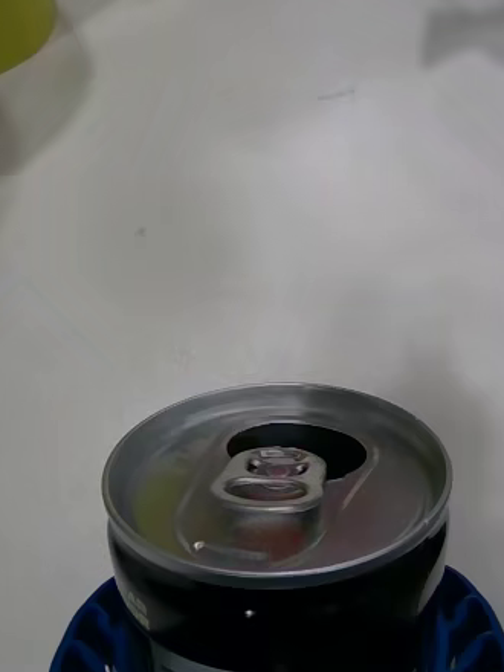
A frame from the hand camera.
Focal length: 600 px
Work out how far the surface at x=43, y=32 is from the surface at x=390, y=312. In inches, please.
About 10.9 in.

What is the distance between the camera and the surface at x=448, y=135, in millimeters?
Somewhere near 364 mm.

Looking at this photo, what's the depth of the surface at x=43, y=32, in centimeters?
It's 38.5 cm away.

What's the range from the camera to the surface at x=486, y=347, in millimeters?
Roughly 279 mm.

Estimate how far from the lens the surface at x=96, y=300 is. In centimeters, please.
It's 28.4 cm away.

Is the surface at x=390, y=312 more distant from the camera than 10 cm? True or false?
true

